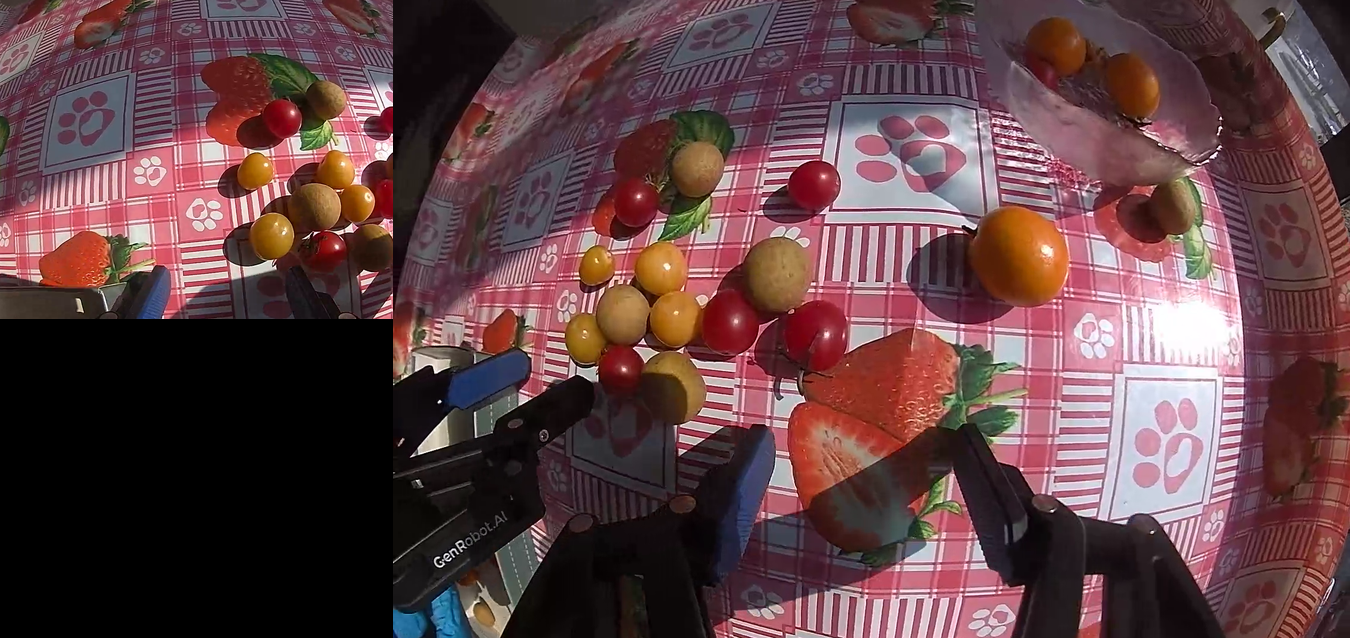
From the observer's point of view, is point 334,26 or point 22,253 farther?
point 334,26

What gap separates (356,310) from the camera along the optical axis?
0.337 feet

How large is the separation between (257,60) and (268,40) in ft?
0.093

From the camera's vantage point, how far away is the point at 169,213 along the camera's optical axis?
13.6cm

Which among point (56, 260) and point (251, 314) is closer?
point (251, 314)

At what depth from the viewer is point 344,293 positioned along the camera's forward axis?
10.8cm

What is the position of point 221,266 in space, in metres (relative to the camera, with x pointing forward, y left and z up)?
(0.123, -0.013, -0.057)

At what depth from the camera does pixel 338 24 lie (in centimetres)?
18.8

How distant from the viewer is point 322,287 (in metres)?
0.112

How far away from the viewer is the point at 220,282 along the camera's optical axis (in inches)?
4.72

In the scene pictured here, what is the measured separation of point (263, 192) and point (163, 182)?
0.058m

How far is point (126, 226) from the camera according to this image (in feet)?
0.444

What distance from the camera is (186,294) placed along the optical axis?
0.119m

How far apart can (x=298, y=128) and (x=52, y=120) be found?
0.176 metres

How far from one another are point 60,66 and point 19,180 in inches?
4.27

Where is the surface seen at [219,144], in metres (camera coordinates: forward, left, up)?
(0.148, -0.014, 0.009)

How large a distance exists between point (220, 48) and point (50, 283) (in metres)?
0.204

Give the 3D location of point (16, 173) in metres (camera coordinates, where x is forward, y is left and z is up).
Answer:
(0.159, 0.144, -0.003)

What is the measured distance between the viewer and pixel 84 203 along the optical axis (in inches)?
5.65

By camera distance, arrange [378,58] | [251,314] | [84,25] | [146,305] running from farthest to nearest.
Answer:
1. [84,25]
2. [378,58]
3. [251,314]
4. [146,305]

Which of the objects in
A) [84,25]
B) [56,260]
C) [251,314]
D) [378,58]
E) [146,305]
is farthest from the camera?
[84,25]

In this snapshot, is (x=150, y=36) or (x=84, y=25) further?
(x=84, y=25)

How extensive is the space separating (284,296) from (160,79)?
0.528ft
